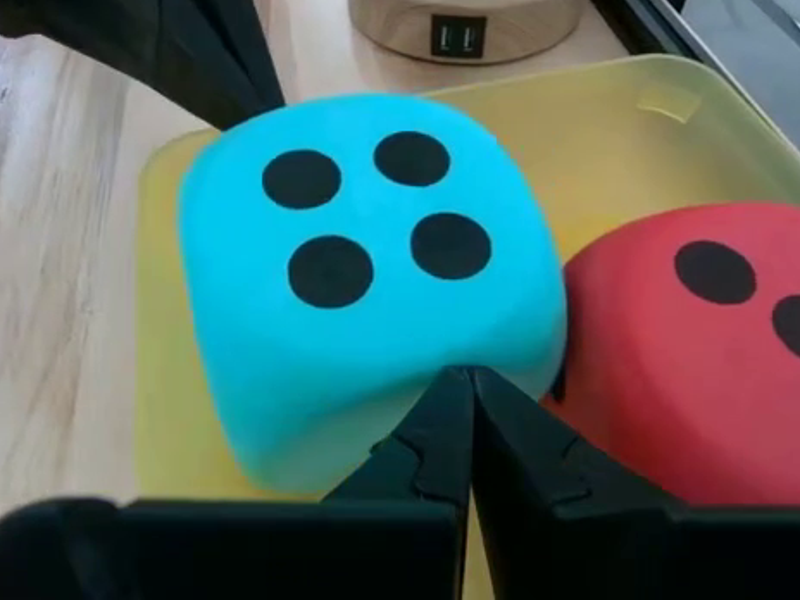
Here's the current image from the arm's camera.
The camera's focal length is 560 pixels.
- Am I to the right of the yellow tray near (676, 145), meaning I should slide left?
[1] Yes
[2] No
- 2
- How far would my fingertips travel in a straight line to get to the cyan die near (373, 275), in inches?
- 1.1in.
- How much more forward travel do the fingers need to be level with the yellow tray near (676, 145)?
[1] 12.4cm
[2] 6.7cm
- 1
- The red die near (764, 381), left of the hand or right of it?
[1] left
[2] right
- 2
